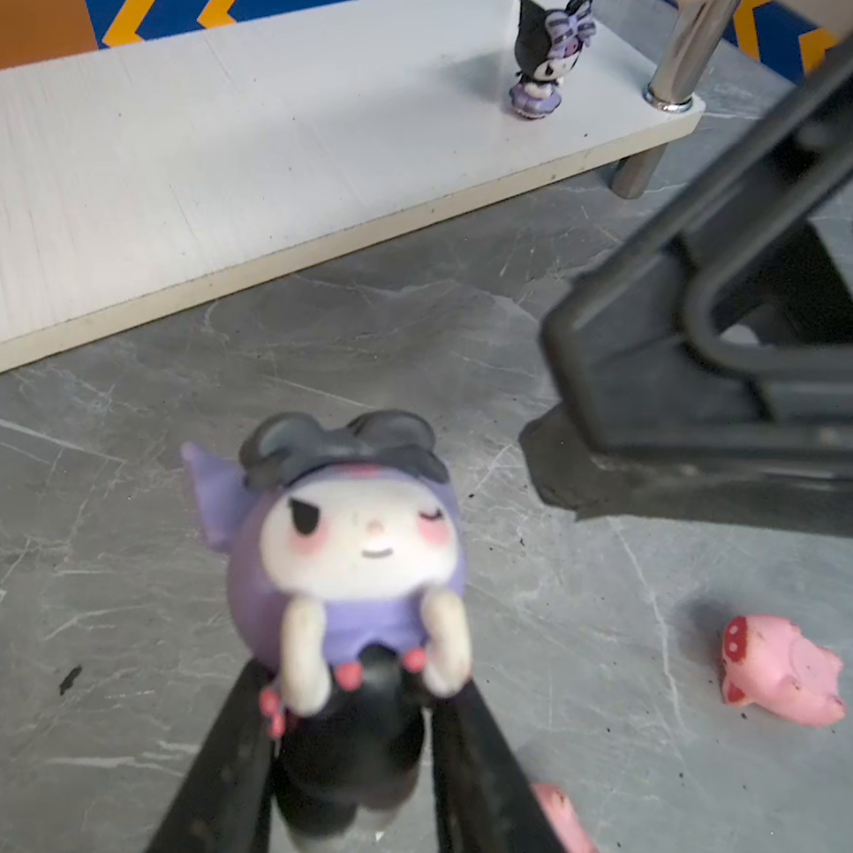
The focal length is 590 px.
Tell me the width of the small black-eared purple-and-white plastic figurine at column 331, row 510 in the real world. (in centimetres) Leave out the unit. 3.0
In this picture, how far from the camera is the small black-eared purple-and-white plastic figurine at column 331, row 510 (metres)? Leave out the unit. 0.081
